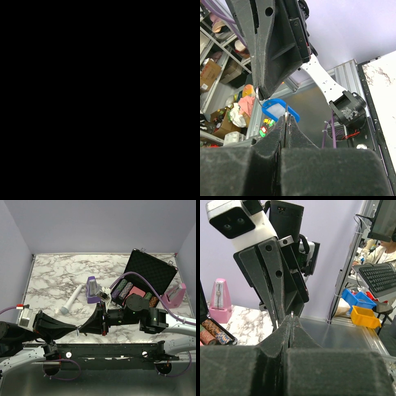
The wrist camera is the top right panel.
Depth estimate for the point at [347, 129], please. That's 52.7 cm.
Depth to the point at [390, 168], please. Around 41.4 cm.
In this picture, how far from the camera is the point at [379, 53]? Maybe 65.3 cm.
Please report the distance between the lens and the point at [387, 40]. Maybe 60.6 cm.
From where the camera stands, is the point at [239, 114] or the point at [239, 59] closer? That would be the point at [239, 114].
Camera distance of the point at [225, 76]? Close to 257.8 cm.
